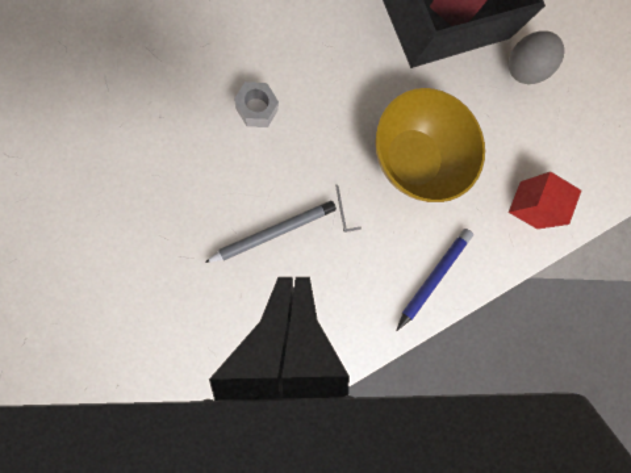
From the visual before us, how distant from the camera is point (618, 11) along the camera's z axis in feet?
1.482

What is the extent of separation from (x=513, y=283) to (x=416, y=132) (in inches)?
8.37

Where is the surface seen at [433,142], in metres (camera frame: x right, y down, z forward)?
(0.138, -0.110, 0.381)

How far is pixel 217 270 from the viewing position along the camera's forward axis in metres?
0.336

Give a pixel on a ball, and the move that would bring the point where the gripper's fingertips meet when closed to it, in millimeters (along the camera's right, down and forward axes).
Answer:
[537, 57], offset (259, -226, 222)

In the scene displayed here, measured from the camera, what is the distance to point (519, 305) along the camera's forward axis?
104.9 cm

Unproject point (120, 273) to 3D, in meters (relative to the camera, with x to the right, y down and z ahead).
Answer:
(-0.185, 0.036, 0.322)

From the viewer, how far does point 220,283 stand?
0.335 meters

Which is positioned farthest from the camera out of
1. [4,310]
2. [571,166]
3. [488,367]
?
[488,367]

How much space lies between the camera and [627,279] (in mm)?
1470

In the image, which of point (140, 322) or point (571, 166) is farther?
point (571, 166)

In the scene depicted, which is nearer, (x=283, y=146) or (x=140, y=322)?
(x=140, y=322)

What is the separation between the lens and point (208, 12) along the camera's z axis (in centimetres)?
36.0

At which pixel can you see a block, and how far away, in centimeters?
(544, 201), 35.2 centimeters

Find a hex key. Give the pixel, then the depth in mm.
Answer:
(342, 213), 358 mm

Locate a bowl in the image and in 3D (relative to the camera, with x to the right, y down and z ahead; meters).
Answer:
(430, 145), at (0.135, -0.106, 0.381)

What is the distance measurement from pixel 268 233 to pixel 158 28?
0.243 metres

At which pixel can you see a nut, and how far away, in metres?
(259, 95), 0.350 metres

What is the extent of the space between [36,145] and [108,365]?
0.716 feet

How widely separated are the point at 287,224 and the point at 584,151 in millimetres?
400

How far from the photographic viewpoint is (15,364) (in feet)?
0.990

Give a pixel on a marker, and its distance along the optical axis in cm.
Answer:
(272, 231), 33.5 cm

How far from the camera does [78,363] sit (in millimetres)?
309
